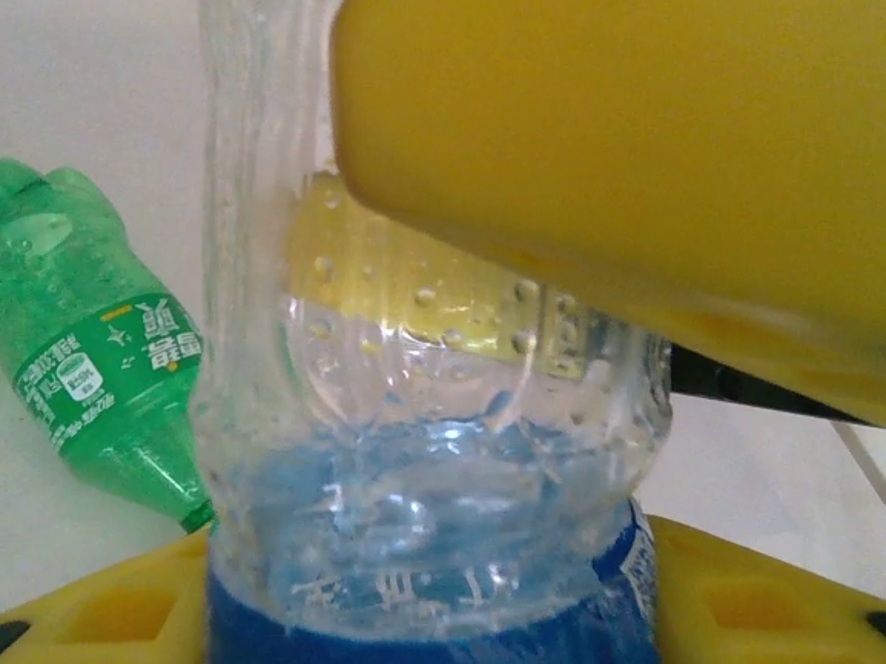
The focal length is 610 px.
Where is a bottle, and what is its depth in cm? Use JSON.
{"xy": [97, 345], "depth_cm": 18.9}
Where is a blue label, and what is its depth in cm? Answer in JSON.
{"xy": [591, 650], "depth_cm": 5.6}
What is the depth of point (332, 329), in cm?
6.1
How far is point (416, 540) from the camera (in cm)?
5.7
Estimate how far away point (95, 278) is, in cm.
20.1
